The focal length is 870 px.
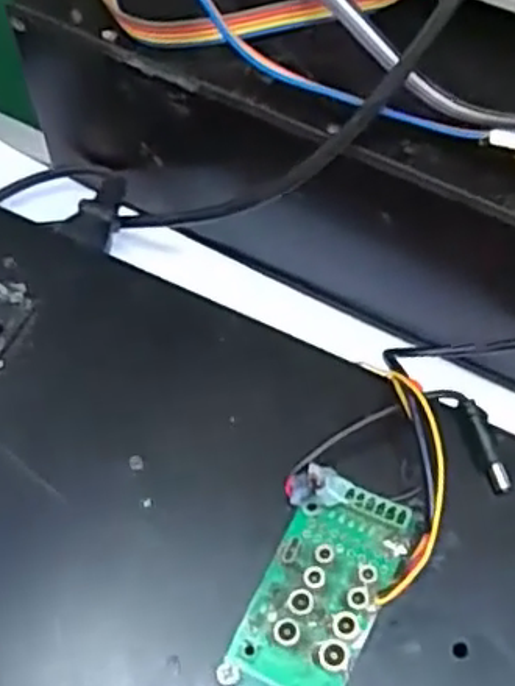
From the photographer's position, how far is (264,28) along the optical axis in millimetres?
349

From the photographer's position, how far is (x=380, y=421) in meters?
0.31

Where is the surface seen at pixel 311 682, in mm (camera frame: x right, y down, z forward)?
(18, 110, 279)

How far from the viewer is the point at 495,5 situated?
0.34 metres

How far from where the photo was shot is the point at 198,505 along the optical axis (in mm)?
315

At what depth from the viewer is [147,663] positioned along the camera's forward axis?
0.954 ft

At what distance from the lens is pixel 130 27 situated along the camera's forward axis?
1.144 ft

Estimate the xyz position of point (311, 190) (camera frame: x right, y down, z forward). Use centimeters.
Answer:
(2.3, -6.2, 36.3)

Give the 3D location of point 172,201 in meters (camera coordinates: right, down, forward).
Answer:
(-0.039, -0.065, 0.410)

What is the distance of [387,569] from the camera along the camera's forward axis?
0.29 meters

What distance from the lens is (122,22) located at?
0.35 metres

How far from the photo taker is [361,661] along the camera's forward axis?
0.29 meters
